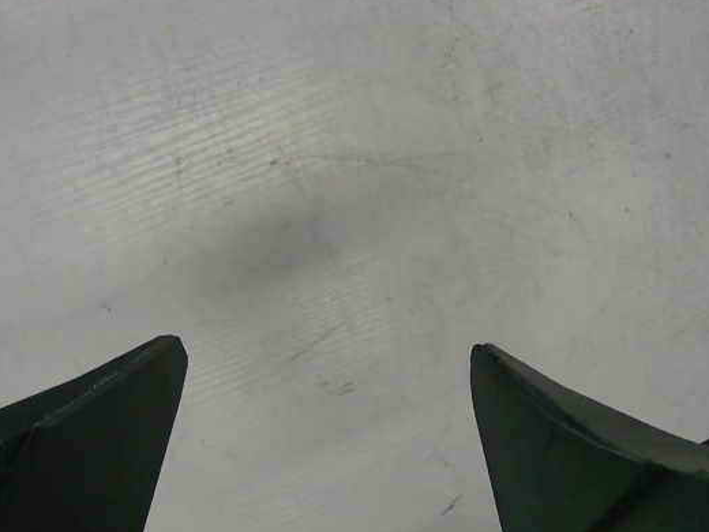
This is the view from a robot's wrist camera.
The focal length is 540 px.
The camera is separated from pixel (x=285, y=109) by 10.8 inches.
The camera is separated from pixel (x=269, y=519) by 12.0 inches.
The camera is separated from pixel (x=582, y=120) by 12.1 inches.
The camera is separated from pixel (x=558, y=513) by 3.5 inches.
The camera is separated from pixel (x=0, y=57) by 9.7 inches.
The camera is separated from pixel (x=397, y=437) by 12.3 inches.
